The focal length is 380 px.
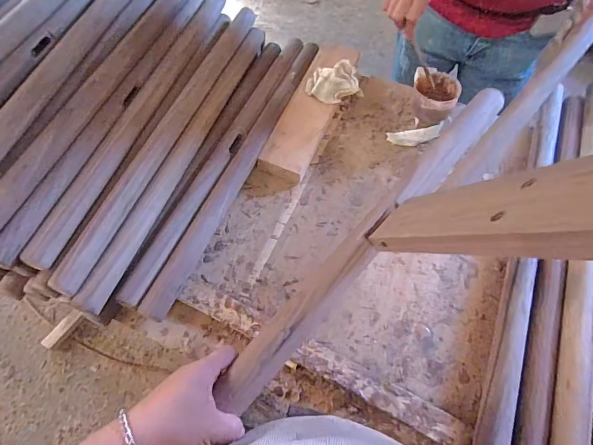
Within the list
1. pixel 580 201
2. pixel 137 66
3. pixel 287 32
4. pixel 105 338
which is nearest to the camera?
pixel 580 201

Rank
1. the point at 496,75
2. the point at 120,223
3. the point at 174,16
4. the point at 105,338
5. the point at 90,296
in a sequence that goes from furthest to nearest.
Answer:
the point at 105,338
the point at 496,75
the point at 174,16
the point at 120,223
the point at 90,296

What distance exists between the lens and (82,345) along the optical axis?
1.263m

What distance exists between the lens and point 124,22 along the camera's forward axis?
0.688 metres

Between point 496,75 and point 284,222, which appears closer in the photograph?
point 284,222

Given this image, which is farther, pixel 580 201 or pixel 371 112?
pixel 371 112

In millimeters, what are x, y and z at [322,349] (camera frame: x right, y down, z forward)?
(37, 188, 571)

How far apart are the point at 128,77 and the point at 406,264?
58.8 cm

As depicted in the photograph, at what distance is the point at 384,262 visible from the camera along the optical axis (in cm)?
67.4

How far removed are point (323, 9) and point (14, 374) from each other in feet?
7.414

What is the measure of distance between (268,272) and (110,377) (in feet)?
2.970

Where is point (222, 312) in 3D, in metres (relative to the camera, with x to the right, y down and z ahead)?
(-0.116, 0.140, 0.591)

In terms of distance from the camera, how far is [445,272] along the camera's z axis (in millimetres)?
672

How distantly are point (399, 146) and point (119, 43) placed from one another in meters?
0.566

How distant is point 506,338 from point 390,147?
1.323ft

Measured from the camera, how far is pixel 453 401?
1.868 feet

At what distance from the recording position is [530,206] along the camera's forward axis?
23.7 centimetres

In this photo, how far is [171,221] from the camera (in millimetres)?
621

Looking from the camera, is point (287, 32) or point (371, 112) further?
point (287, 32)

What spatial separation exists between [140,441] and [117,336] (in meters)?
1.102

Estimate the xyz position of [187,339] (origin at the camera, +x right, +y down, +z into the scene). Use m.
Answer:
(-0.166, 0.179, 0.576)

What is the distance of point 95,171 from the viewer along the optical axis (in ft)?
1.959

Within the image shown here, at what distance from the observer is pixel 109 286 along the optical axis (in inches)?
21.50
